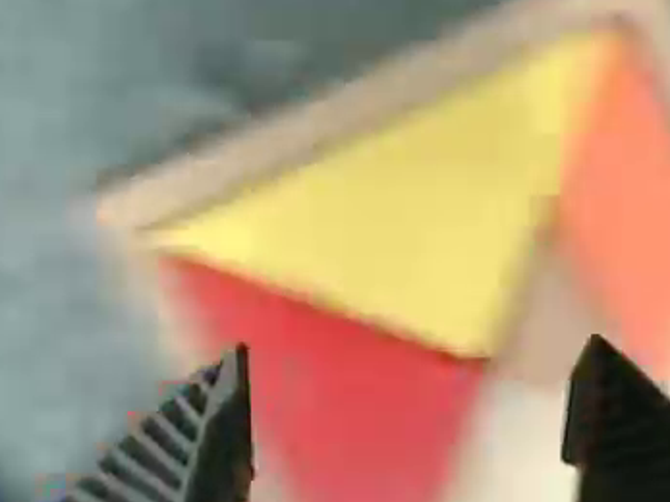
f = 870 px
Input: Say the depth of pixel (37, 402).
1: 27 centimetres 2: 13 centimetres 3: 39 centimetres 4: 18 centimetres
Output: 4
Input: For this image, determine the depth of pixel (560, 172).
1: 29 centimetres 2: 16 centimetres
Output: 2
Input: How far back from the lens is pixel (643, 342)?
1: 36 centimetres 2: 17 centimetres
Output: 2
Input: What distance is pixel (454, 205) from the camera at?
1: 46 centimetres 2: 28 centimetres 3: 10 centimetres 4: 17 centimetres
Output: 4
